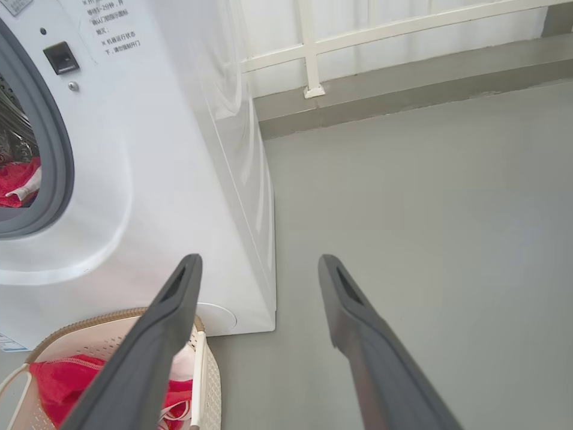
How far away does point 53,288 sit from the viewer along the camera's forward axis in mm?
384

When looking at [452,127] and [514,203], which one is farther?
[452,127]

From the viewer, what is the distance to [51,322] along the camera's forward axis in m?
0.449

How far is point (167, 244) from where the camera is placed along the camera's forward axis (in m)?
0.338

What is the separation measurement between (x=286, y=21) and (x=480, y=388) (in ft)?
3.423

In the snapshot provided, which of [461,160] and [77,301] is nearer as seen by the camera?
[77,301]

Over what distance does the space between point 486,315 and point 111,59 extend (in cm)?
57.6

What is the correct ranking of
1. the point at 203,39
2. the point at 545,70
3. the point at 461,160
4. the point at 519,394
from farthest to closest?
the point at 545,70 > the point at 461,160 > the point at 519,394 > the point at 203,39

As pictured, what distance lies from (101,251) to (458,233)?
612mm

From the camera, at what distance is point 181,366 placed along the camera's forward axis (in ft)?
1.368

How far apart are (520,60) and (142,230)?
1171 millimetres

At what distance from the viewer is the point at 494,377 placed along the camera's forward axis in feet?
1.360

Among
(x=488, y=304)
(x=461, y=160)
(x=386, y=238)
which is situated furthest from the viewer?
(x=461, y=160)

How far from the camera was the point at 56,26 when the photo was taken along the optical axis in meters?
0.200

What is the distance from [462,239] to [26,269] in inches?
28.78

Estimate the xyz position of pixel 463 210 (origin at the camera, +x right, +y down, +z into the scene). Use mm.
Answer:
(354, -9, 639)

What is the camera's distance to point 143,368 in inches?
2.25

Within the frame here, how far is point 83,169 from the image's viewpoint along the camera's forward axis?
0.286 metres

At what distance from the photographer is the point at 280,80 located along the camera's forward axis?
106.7 cm

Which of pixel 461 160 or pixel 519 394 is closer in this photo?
pixel 519 394

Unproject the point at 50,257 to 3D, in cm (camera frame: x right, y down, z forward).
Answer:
(-32.5, 5.9, 36.8)

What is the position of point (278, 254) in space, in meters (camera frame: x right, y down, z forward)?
(-0.019, 0.084, 0.639)

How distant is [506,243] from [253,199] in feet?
1.502
